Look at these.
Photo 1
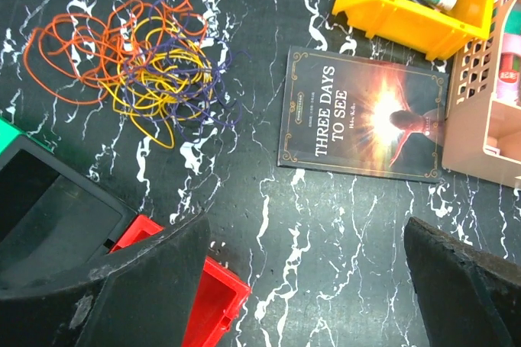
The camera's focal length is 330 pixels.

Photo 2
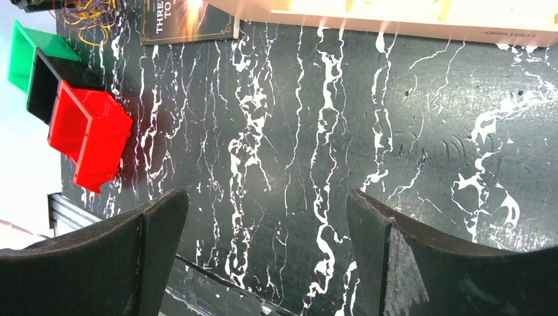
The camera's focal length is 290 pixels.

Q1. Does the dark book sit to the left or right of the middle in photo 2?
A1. Left

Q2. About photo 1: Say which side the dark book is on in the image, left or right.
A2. Right

